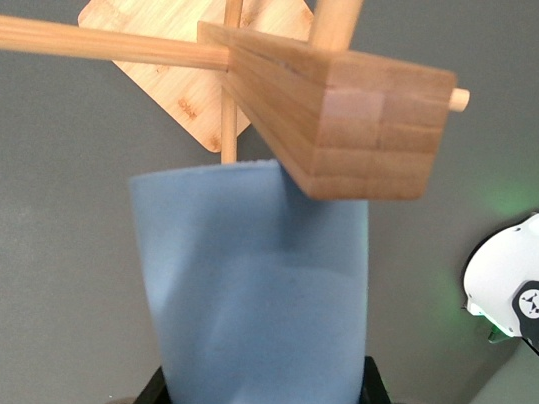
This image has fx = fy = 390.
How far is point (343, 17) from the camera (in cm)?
8.7
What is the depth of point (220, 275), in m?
0.10
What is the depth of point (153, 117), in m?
0.37
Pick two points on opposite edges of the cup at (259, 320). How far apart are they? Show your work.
Actual size ≈ 6.6 cm
Opposite edges: (153, 320), (365, 320)
Size in pixels = 365 - 153 = 212 px
